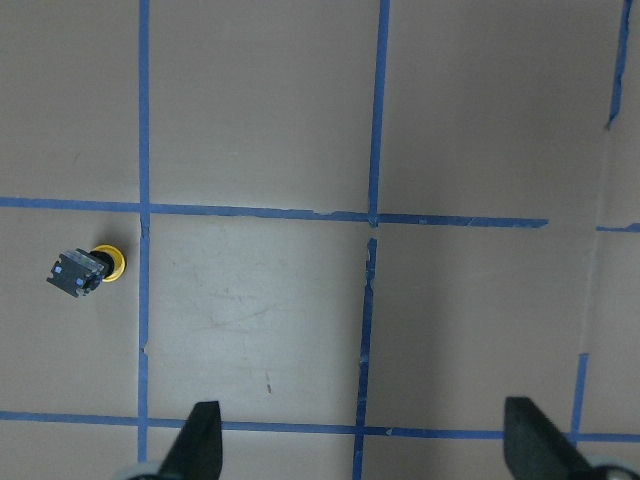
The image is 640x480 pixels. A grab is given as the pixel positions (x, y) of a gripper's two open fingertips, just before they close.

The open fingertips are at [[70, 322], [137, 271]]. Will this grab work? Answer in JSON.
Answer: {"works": false, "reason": "slips"}

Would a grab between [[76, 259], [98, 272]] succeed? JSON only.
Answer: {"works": false, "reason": "too_narrow"}

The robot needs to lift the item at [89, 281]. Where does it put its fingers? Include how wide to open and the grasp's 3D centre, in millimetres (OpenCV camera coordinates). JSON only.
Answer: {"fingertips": [[72, 237], [104, 297]], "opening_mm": 65, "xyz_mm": [-230, 25, 455]}

